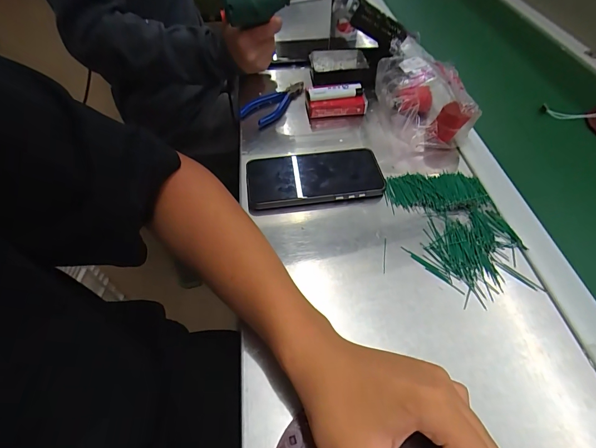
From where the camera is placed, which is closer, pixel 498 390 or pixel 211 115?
pixel 498 390

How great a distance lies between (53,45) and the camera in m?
0.573

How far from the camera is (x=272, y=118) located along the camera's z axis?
20.17 inches

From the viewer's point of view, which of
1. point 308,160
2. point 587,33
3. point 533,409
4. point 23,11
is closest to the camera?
point 533,409

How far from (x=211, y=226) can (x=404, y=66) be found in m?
0.350

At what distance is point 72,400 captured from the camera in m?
0.292

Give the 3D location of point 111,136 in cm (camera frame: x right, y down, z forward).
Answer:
(-15.7, -7.4, 28.7)

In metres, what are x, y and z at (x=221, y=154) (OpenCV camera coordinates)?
(-0.181, -0.167, 0.804)

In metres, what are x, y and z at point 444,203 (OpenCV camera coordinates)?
(0.171, -0.024, 0.389)

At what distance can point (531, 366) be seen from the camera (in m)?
0.282

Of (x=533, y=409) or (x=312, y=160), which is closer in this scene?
(x=533, y=409)

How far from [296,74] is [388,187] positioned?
1.061 ft

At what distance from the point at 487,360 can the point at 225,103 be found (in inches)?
25.17

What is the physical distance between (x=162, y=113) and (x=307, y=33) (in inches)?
13.32

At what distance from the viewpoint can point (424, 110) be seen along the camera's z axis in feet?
1.623

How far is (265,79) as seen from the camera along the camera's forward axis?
63.5 centimetres

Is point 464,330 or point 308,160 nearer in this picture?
point 464,330

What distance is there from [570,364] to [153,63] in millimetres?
692

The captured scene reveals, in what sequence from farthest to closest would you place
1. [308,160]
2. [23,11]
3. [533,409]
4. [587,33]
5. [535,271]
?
[587,33] > [23,11] > [308,160] > [535,271] > [533,409]

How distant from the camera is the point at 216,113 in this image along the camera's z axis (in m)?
0.698

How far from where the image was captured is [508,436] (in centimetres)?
25.1

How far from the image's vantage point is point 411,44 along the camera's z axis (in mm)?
513

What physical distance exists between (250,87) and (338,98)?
0.197 metres
